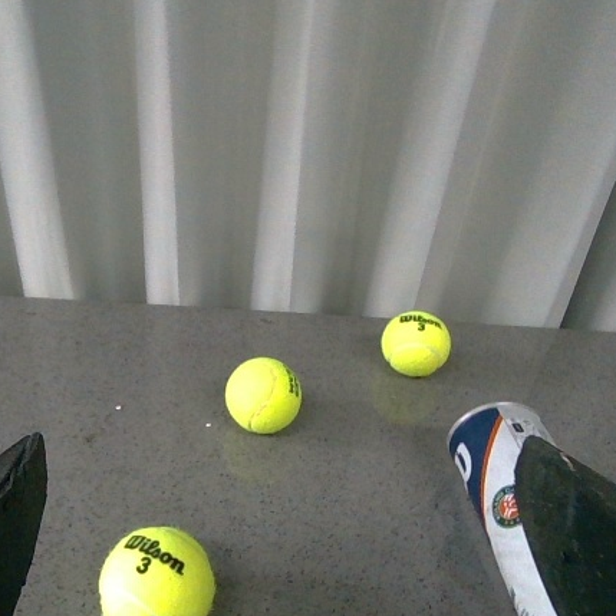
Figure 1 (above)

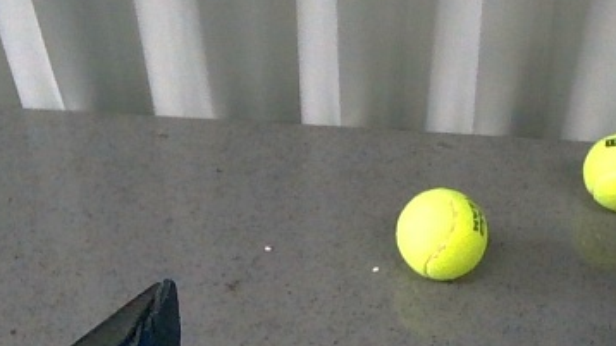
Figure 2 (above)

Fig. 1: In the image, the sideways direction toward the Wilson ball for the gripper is left.
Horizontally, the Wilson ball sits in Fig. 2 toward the right.
